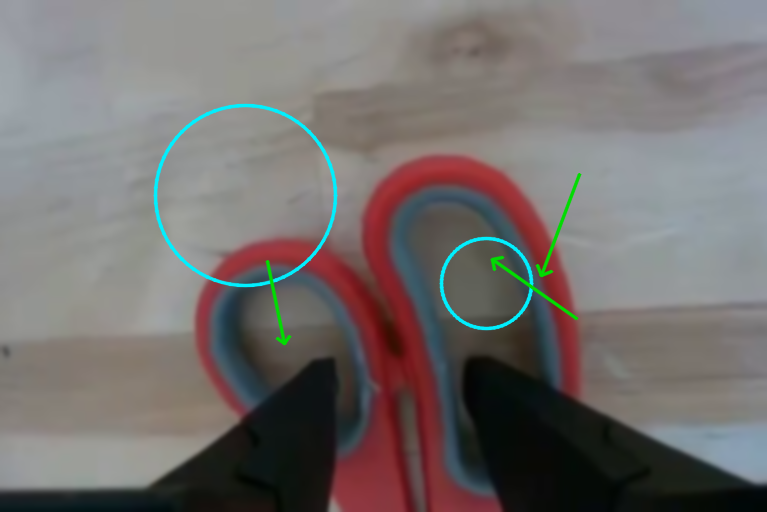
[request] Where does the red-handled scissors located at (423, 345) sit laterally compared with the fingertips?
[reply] Maybe 0.002 m right.
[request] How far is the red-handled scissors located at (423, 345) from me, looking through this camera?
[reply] Its depth is about 0.090 m.
